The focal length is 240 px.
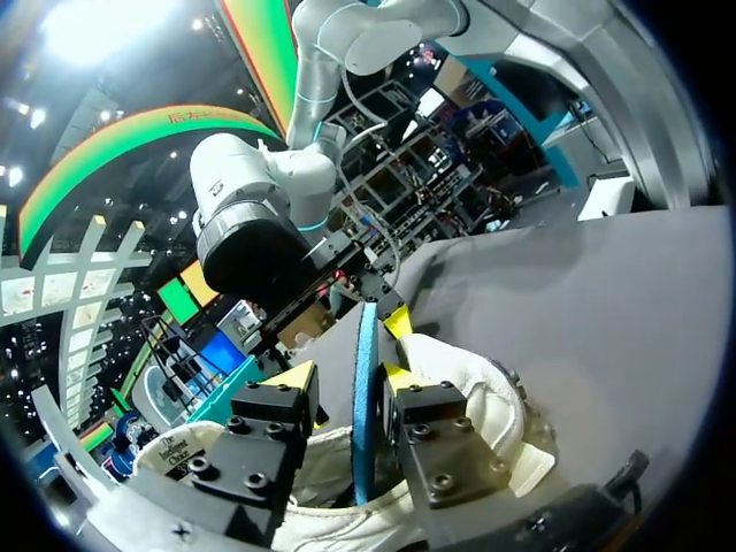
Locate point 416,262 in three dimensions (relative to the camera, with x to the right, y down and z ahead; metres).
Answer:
(0.188, -0.040, 0.780)

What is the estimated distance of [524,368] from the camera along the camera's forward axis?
0.16 m

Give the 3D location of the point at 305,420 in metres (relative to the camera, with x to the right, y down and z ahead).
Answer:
(-0.021, 0.056, 0.080)

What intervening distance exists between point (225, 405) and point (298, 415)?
1.296ft

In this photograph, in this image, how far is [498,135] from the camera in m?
3.62

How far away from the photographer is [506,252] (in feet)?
1.16

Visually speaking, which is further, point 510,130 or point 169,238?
point 169,238

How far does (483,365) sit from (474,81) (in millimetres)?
5553

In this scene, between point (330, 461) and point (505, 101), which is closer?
point (330, 461)

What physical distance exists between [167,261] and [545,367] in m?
7.12

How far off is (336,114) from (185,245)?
5.38 meters

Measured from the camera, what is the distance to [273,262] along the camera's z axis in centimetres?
17.5

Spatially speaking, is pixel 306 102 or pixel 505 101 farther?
pixel 505 101

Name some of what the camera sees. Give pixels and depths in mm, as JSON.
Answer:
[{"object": "insole", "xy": [365, 380], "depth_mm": 95}]

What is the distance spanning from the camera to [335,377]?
0.48 metres

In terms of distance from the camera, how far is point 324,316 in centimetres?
343.0

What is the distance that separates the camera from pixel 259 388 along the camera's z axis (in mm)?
83

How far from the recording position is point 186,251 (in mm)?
5317
